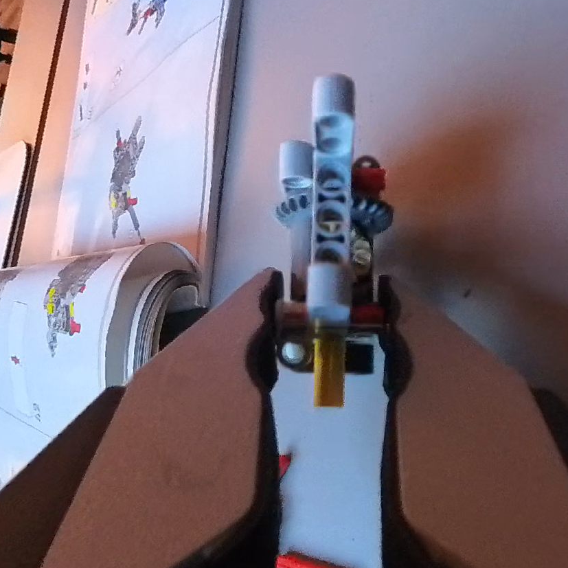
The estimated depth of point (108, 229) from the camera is 31.9 centimetres.
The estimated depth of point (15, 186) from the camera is 51.4 centimetres.
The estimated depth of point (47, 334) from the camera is 25.1 centimetres.
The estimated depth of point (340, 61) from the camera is 20.6 centimetres.
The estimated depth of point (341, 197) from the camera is 11.2 centimetres.
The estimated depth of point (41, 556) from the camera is 6.8 centimetres.
